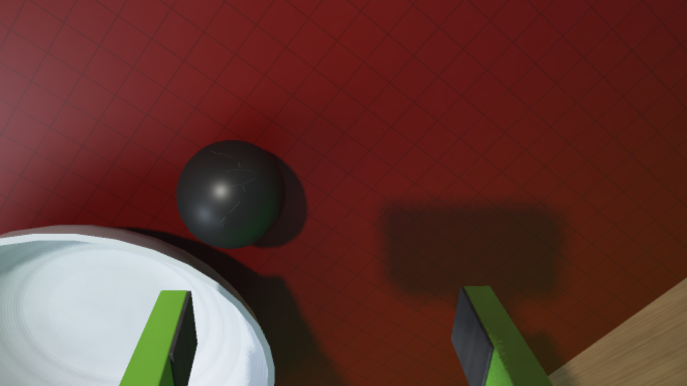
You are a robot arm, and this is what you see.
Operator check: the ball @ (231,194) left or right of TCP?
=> Left, that's it.
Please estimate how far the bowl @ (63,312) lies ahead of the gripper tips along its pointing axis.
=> 6.7cm.
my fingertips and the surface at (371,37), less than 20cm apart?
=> yes
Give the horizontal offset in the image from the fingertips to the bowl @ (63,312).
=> Close to 12.5cm left.
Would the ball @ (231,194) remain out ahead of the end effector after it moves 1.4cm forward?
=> yes
